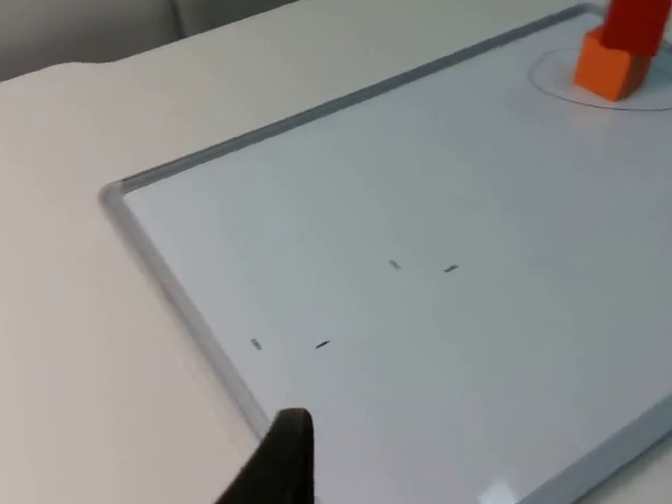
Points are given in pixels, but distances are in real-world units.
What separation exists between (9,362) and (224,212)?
190mm

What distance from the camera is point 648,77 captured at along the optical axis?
682 millimetres

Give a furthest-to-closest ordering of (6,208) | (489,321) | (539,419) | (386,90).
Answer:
(386,90), (6,208), (489,321), (539,419)

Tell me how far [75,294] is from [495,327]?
0.998 feet

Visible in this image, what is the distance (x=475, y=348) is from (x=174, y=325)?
210 mm

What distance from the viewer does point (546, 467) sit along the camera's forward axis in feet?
1.319

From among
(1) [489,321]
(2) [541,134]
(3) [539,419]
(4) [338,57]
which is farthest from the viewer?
(4) [338,57]

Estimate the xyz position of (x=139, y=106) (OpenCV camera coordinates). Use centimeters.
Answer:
(-19.0, -14.1, 66.4)

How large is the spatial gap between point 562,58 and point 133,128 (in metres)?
0.438

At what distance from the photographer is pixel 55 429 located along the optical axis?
42.5cm

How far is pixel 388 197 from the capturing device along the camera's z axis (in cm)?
56.4

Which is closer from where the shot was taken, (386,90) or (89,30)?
(386,90)

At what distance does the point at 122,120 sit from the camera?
25.47 inches

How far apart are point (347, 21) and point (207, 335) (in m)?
0.455

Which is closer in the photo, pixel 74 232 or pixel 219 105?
pixel 74 232

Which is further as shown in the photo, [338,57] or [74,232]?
[338,57]

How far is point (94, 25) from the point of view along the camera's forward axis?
0.757 meters

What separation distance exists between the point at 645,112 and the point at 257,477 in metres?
0.652

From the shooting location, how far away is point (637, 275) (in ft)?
1.652

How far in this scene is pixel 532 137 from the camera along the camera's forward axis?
61.7cm

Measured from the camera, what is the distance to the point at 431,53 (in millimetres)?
729

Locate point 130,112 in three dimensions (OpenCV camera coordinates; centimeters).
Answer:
(-19.6, -13.3, 65.5)

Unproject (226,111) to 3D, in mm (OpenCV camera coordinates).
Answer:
(-106, -135, 657)
